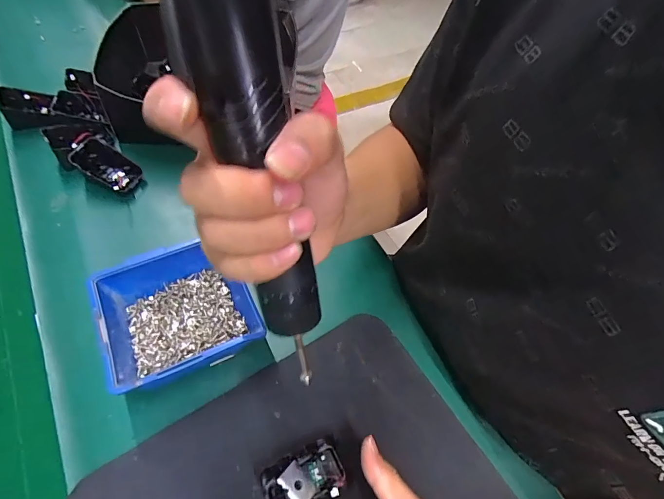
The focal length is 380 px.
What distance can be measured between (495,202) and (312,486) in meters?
0.247

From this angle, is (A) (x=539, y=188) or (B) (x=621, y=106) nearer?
(B) (x=621, y=106)

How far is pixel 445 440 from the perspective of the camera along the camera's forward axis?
332mm

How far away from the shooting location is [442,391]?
0.346 m

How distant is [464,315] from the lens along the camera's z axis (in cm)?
29.2

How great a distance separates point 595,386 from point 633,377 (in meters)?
0.022

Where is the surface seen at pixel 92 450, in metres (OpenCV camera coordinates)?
(-0.196, 0.164, 0.309)

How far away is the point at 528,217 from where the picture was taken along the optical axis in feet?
0.689

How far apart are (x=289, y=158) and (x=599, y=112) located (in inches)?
5.54

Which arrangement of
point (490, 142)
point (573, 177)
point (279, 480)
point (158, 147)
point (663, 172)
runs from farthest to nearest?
1. point (158, 147)
2. point (279, 480)
3. point (490, 142)
4. point (573, 177)
5. point (663, 172)

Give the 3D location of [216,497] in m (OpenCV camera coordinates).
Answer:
(-0.090, 0.193, 0.294)

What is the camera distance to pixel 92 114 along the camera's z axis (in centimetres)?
49.5

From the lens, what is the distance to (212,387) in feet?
1.124

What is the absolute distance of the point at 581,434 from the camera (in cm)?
22.1

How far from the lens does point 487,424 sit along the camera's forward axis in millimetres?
332

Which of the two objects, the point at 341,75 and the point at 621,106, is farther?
the point at 341,75

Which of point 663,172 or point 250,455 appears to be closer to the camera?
point 663,172

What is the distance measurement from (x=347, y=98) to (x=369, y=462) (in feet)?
5.278

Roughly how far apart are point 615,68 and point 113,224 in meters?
0.474

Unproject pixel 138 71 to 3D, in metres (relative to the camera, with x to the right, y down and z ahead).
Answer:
(-0.257, -0.236, 0.501)

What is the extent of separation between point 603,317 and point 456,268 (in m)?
0.104

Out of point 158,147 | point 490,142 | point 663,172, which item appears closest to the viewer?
point 663,172

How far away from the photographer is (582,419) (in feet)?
0.699
